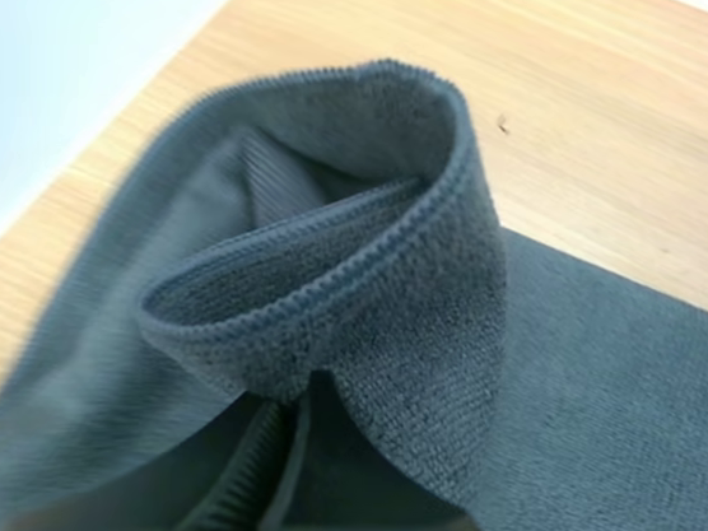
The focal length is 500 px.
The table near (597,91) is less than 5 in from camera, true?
no

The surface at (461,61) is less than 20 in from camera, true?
yes

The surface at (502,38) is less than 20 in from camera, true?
yes

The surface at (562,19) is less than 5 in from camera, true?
no

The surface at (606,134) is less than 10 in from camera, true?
yes

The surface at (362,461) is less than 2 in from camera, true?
no

